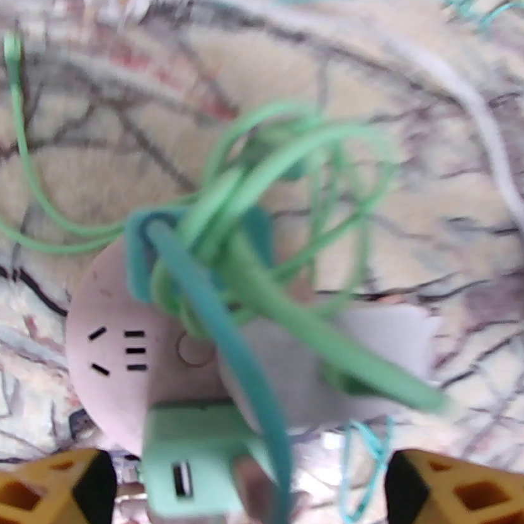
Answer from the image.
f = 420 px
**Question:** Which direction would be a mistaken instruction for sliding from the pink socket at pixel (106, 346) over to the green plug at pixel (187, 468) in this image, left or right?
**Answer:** Left

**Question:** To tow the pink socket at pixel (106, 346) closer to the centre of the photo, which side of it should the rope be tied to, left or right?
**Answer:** Right

